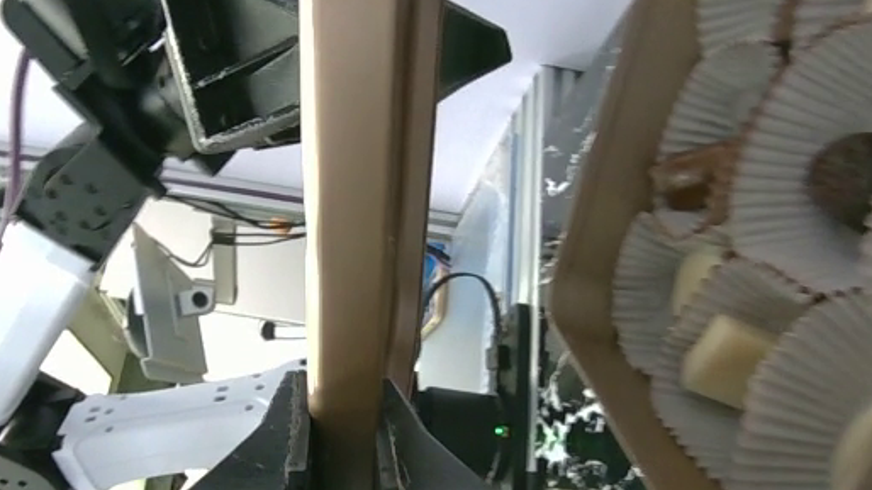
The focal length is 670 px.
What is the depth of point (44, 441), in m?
0.478
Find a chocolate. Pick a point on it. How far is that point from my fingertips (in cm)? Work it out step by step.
Where the fingertips would meet: pixel (346, 384), depth ≈ 14.9 cm
Chocolate: pixel (847, 170), depth ≈ 19.2 cm
Forward = object depth - fingertip depth = 19.2 - 14.9 = 4.3 cm
Right of the fingertips ≈ 14.6 cm
Down from the fingertips ≈ -5.6 cm
Distance = √(forward² + right² + down²) = √(4.3² + 14.6² + (-5.6)²) = 16.2 cm
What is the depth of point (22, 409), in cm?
48.3
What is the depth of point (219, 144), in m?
0.251
